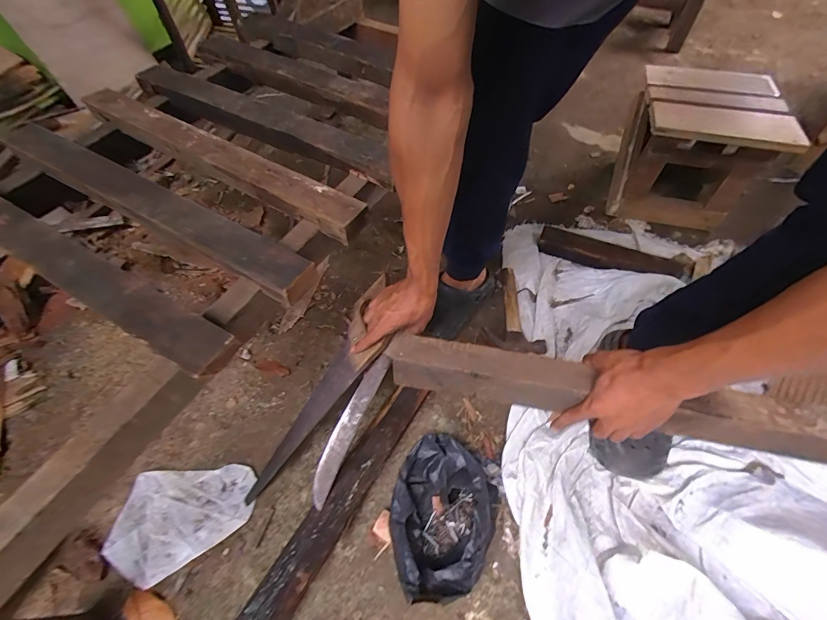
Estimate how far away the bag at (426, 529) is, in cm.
56.7
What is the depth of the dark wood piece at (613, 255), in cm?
88.5
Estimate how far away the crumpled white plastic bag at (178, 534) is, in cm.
58.6
